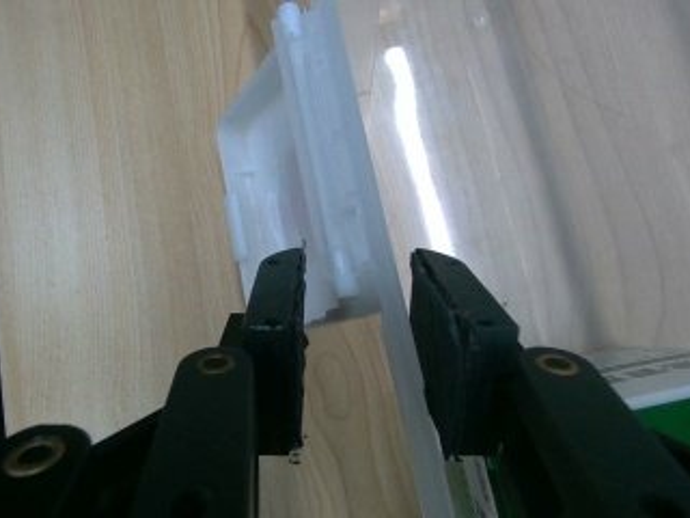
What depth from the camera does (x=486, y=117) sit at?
0.642ft

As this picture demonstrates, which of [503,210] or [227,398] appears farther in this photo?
[503,210]

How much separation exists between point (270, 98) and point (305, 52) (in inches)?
0.84

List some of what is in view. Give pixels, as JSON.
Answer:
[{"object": "latch", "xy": [294, 195]}, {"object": "green-and-white carton", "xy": [682, 383]}]

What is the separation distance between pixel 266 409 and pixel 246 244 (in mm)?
58

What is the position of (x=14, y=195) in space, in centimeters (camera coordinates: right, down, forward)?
(-14.1, -2.7, 19.0)

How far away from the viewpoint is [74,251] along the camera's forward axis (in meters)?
0.186

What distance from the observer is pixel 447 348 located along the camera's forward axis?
0.078m

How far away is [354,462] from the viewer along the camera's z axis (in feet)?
0.569

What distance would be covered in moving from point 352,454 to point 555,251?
0.359ft

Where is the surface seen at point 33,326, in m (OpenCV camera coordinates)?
(-0.125, 0.027, 0.181)

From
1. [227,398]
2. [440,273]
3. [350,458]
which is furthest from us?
[350,458]

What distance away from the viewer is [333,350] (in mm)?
180

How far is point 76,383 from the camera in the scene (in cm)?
17.7

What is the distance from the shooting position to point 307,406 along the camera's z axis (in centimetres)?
17.6

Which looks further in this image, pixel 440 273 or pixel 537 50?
pixel 537 50

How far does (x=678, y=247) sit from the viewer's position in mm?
186

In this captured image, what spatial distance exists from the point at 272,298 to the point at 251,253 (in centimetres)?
4.5
